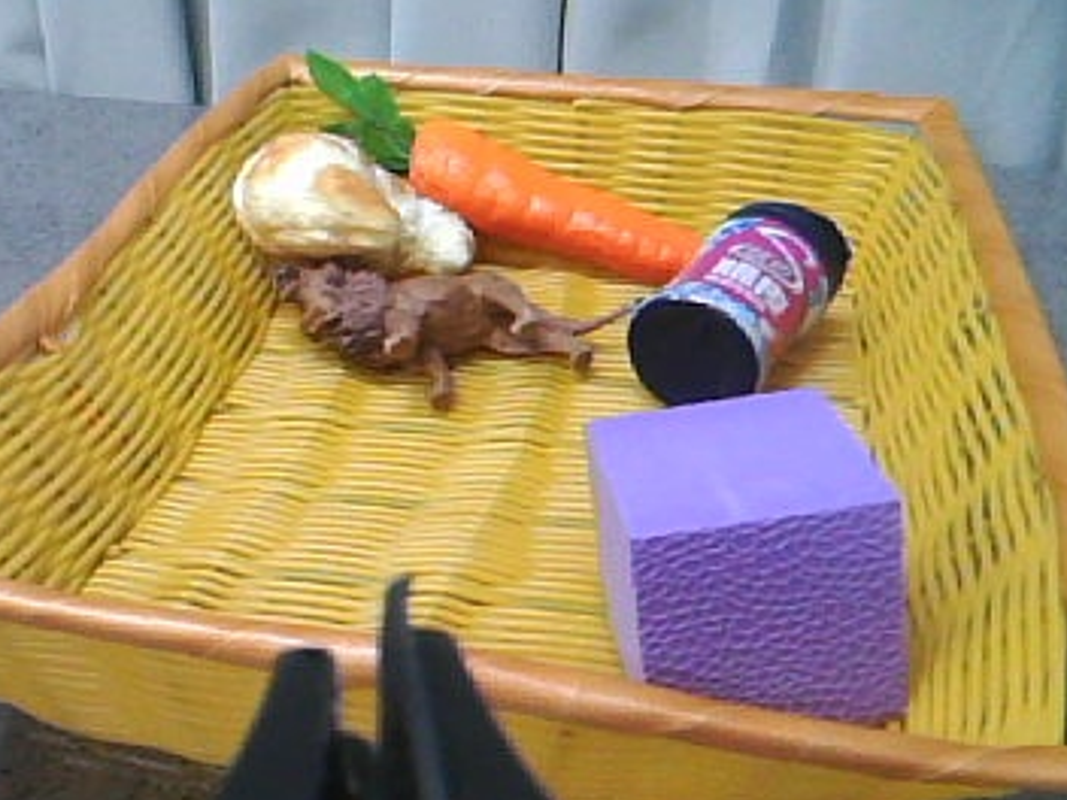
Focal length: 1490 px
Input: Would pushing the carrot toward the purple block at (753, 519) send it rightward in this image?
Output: yes
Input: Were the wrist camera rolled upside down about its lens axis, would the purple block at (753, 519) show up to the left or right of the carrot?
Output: left
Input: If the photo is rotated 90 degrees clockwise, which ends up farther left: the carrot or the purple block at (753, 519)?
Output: the purple block
